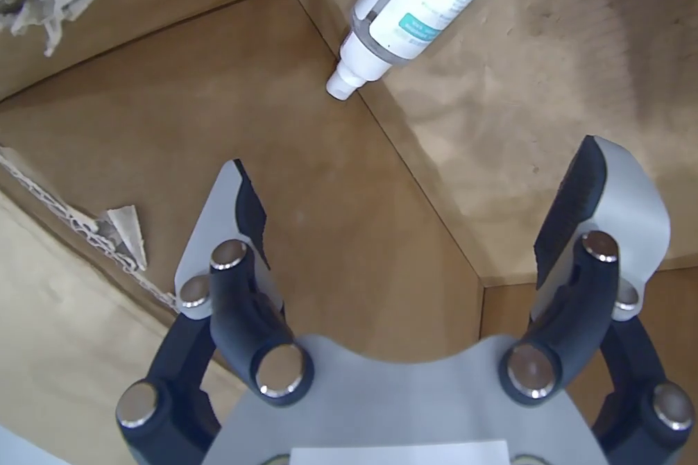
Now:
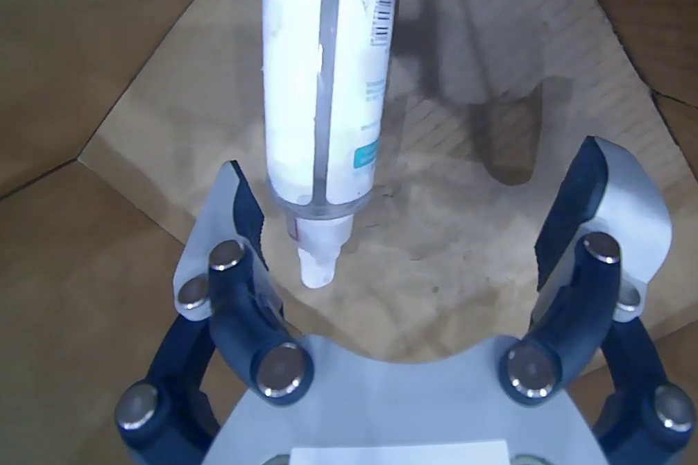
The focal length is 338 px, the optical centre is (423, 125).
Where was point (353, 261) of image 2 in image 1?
[481, 124]
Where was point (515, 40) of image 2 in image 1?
out of view
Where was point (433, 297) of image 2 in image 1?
[530, 171]
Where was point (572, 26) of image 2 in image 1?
out of view
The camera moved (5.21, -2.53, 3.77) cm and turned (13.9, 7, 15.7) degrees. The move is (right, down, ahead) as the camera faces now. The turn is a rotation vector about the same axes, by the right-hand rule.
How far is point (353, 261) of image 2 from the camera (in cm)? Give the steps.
Same point in image 1: (481, 124)
Lens distortion: small
With the camera's turn undone = (481, 124) rotated by (-13.9, -7, -15.7) degrees = (449, 196)
Parallax in x = 449 - 353 = 96 px
Pixels from centre = 449 - 423 = 26 px
Depth = (focal length * move right - pixels from centre * move ahead) / parallax = (338 * 5.21 - 26 * 3.77) / 96 = (1760.98 - 98.02) / 96 = 1662.96 / 96 = 17.3 cm
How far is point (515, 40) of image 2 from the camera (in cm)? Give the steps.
Same point in image 1: out of view, so can't triangulate
Depth ~ 12.8 cm
